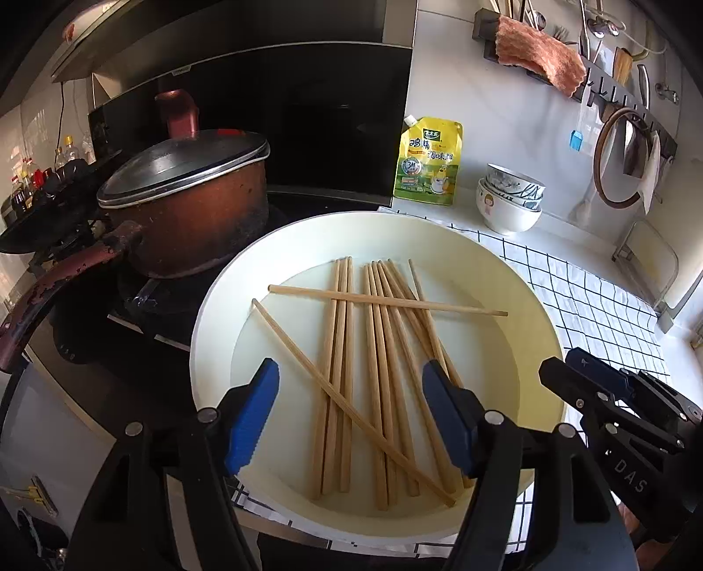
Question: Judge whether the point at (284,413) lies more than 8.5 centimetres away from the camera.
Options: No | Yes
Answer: Yes

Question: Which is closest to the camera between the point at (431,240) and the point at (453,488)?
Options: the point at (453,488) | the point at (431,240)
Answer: the point at (453,488)

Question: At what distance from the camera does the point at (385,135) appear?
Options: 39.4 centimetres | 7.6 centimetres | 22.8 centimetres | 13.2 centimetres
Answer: 39.4 centimetres

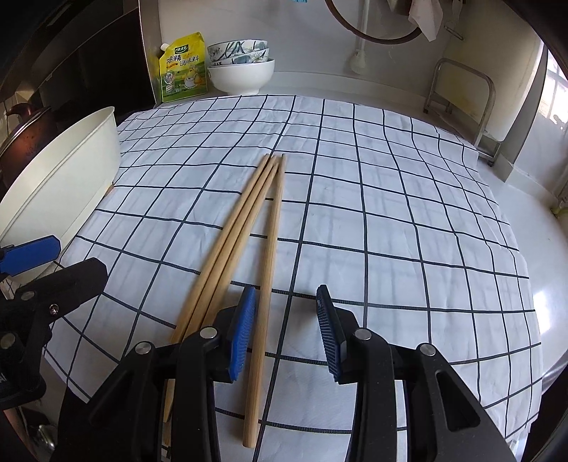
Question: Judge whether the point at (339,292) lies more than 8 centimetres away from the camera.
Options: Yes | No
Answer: Yes

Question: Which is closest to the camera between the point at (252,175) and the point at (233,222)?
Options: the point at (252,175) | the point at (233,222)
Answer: the point at (233,222)

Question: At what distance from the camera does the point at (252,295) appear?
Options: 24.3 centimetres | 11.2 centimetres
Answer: 11.2 centimetres

